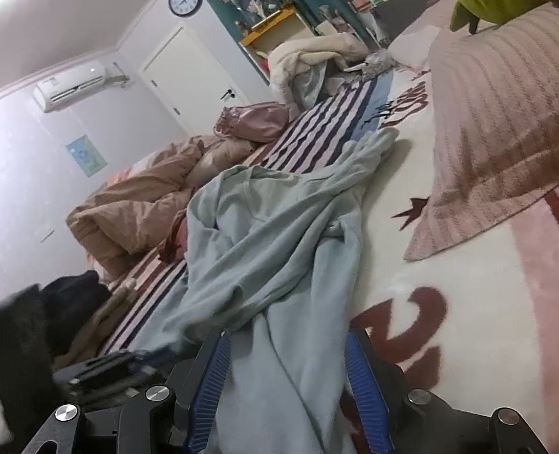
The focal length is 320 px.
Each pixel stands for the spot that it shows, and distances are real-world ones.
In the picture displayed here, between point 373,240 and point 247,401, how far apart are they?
166 mm

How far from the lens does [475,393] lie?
10.4cm

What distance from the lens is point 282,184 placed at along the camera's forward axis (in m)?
0.550

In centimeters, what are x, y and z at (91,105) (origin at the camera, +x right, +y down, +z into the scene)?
(-204.5, -137.5, 282.8)

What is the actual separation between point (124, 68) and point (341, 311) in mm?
4269

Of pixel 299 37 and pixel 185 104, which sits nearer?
pixel 299 37

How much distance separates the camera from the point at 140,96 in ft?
11.189

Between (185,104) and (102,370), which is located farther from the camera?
(185,104)

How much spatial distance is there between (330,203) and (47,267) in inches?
101.07

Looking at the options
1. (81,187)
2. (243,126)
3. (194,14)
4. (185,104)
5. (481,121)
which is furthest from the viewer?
(185,104)

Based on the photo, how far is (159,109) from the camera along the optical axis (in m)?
3.599

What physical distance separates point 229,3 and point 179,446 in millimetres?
3478

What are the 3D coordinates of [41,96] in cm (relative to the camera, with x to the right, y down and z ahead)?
(-232.3, -134.7, 225.2)

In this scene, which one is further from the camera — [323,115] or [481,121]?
[323,115]

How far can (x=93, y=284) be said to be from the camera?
22.91 inches

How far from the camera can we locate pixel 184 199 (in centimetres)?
112.3

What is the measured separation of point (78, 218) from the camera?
824mm

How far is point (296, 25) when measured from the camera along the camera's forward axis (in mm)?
2542

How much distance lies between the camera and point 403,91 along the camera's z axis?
661 millimetres

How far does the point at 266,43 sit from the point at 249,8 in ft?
1.367

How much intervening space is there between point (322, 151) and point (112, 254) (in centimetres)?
70.9

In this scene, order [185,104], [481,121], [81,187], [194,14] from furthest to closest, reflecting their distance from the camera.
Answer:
1. [185,104]
2. [194,14]
3. [81,187]
4. [481,121]

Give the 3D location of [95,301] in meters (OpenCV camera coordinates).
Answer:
(-0.378, 0.145, 0.556)
